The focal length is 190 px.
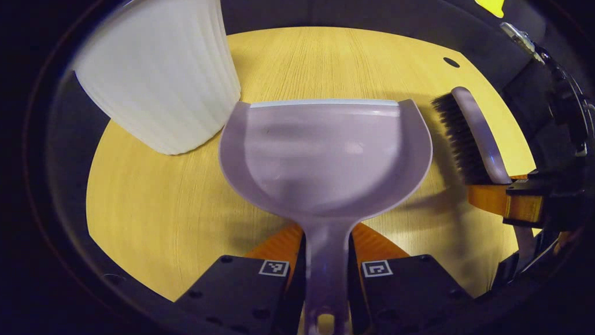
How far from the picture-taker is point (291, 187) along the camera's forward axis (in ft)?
0.522

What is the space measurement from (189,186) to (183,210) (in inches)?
1.24

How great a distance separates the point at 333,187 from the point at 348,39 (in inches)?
12.15

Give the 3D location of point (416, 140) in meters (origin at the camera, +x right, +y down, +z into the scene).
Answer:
(0.104, -0.026, 0.137)

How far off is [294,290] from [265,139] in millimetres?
147

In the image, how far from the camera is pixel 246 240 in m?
0.153

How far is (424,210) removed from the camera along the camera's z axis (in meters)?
0.142

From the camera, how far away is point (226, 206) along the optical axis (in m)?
0.167

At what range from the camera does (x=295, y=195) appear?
15.6cm

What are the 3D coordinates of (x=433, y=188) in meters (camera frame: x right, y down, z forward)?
(0.135, 0.027, 0.148)

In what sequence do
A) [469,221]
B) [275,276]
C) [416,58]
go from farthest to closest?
[416,58]
[469,221]
[275,276]

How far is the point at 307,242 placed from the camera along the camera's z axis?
10.5cm

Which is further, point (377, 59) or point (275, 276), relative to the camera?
point (377, 59)

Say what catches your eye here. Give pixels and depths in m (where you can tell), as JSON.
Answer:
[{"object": "white ribbed garbage bin", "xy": [158, 77]}, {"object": "pale lilac dustpan", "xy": [326, 158], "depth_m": 0.163}, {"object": "broom", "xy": [473, 135]}, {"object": "yellow wooden desktop", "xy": [158, 216]}]

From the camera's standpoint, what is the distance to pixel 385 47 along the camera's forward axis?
0.240 metres

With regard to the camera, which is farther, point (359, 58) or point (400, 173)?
point (359, 58)

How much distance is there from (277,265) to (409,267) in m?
0.062

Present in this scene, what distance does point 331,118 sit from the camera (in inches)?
6.70
